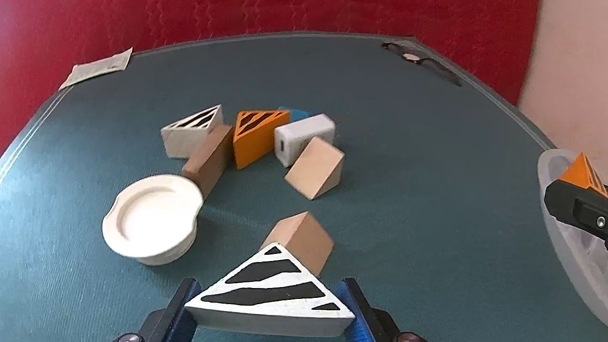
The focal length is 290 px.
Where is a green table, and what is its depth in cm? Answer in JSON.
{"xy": [33, 267], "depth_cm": 16.5}
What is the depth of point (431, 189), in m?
0.210
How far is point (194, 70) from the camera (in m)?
0.392
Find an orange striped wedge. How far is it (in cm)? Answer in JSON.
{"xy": [253, 136], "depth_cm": 21.8}
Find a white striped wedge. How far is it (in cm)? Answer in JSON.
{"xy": [192, 127], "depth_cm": 21.8}
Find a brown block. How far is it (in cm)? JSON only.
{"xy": [208, 163], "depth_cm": 19.9}
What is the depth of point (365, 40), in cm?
50.0
